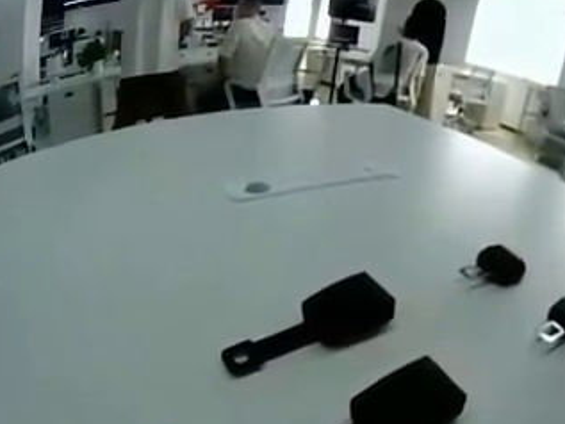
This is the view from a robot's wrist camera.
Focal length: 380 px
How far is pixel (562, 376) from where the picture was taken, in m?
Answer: Around 0.240 metres
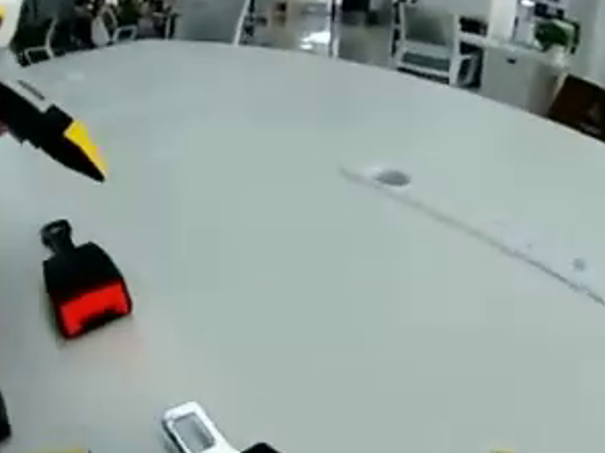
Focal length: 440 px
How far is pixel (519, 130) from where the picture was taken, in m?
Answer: Around 0.715 metres
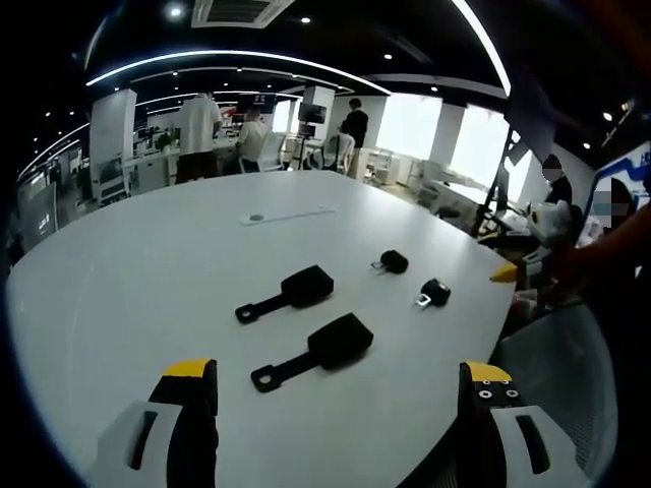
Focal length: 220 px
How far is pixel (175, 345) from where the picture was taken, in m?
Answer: Around 0.209 metres
